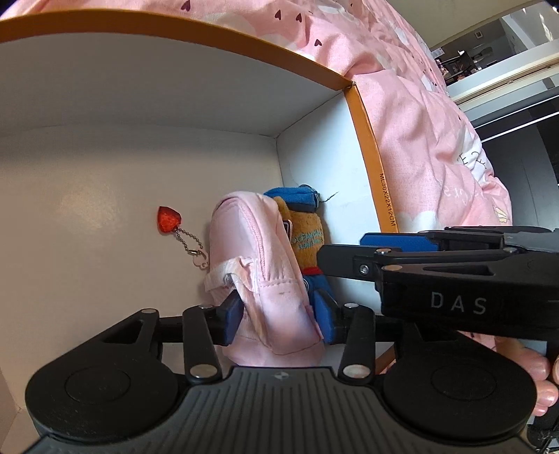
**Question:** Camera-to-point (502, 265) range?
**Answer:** 6.6 cm

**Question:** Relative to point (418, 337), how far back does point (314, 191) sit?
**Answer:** 15.4 cm

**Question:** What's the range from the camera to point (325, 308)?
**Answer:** 11.7 cm

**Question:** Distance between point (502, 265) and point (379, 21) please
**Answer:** 98.5 cm

